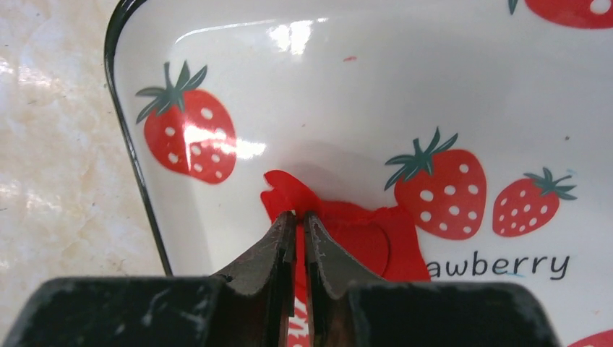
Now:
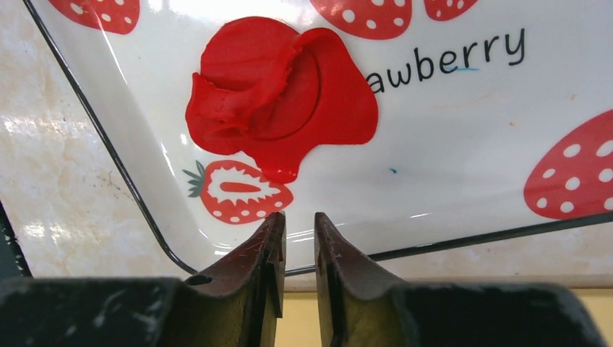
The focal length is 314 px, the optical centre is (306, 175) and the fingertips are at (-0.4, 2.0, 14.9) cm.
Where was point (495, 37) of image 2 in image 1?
[544, 257]
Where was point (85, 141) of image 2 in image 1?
[108, 228]
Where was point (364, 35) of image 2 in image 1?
[435, 232]
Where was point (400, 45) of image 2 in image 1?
[463, 246]
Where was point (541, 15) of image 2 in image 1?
[585, 251]
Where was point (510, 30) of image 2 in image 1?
[558, 255]
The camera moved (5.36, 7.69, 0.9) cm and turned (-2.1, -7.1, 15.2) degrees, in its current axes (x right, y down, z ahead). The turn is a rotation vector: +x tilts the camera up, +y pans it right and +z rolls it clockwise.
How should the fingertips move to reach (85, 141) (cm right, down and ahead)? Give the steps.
Match in image 1: (108, 228)
Lens distortion: small
Corrected for the turn = (108, 228) rotated by (2.1, 7.1, -15.2) degrees = (177, 255)
Shift in y = 255 - 141 = 114 px
Pixels from centre = 255 - 175 = 80 px
Depth = (focal length * move down - pixels from centre * move ahead) / shift = (314 * 7.69 - 80 * 0.9) / 114 = (2414.66 - 72) / 114 = 2342.66 / 114 = 20.5 cm
Right of the camera ≈ -14.7 cm
Down from the camera ≈ -2.3 cm
From the fingertips = (right, down, depth) - fingertips = (-14.7, -2.3, 20.5) - (-0.4, 2.0, 14.9) = (-14.3, -4.3, 5.6) cm
Would closing now pinch that exact spot? no
